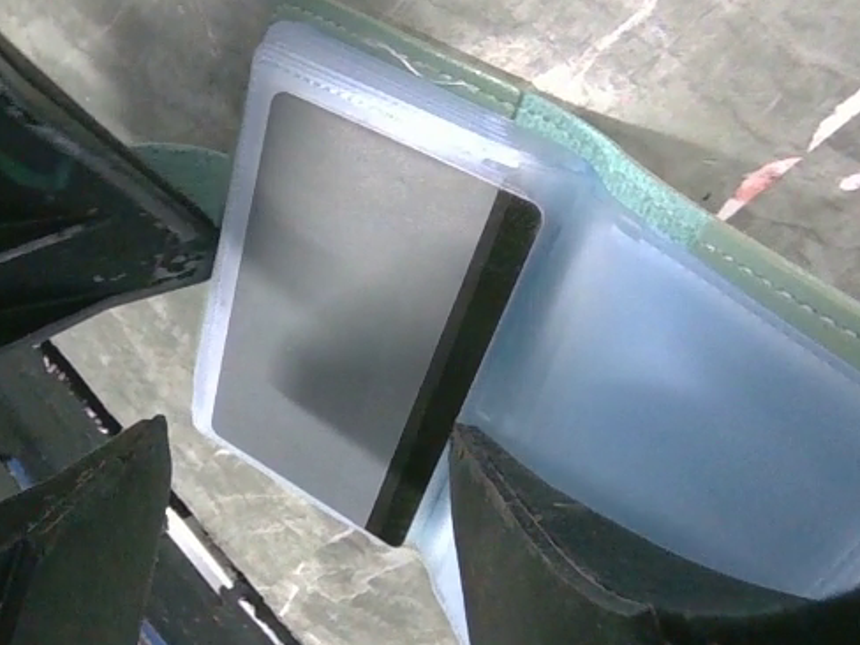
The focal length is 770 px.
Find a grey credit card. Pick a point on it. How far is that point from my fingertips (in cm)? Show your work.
Where the fingertips would meet: at (304, 438), depth ≈ 14.9 cm
Grey credit card: at (385, 240), depth ≈ 13.9 cm
Ahead = object depth − fingertip depth = 13.9 − 14.9 = -1.0 cm
Right of the fingertips ≈ 1.5 cm
Down from the fingertips ≈ -3.7 cm
Total distance = √(ahead² + right² + down²) = √((-1.0)² + 1.5² + (-3.7)²) = 4.1 cm
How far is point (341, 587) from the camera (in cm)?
21.8
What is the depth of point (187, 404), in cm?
22.8
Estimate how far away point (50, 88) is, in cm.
14.1
